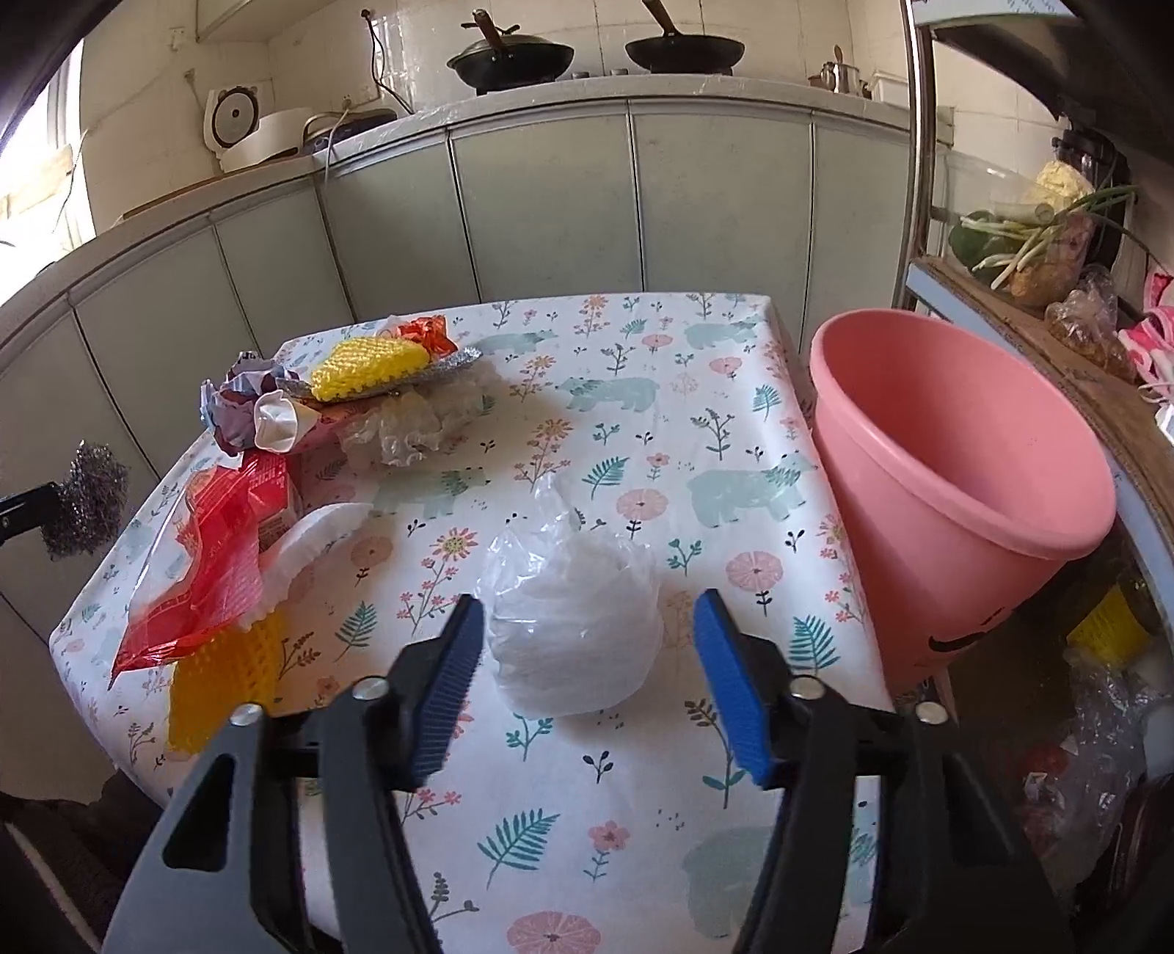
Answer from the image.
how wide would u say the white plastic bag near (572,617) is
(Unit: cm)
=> About 6.0 cm.
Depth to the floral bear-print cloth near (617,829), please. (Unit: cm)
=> About 10.5 cm.
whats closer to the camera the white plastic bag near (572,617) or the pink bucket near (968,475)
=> The white plastic bag.
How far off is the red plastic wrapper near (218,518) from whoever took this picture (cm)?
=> About 18.0 cm.
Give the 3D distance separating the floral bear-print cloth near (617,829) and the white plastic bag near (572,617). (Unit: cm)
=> About 6.9 cm.
